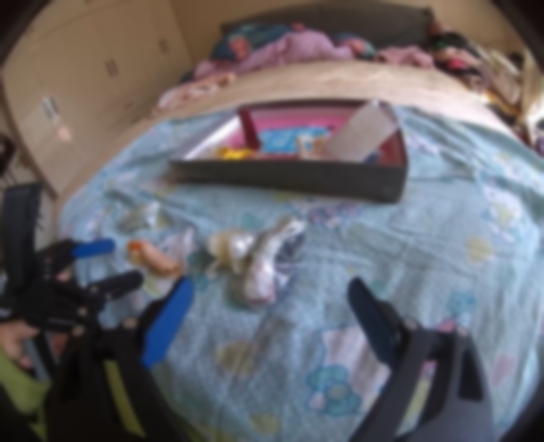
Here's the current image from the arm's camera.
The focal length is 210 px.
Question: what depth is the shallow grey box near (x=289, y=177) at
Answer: 20.6 cm

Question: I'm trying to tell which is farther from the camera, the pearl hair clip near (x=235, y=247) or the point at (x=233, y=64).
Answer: the point at (x=233, y=64)

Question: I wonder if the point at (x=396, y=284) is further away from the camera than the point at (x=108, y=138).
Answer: nope

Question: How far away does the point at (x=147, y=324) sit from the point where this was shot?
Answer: 6.9 cm

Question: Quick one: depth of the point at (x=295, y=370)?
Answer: 11.3 cm

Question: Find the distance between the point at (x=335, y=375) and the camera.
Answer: 10.3 cm

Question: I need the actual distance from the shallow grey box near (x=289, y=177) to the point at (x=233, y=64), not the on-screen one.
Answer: 145.7 cm

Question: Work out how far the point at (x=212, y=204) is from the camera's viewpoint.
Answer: 23.2 cm

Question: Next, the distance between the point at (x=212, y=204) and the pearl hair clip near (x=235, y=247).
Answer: 9.7 cm

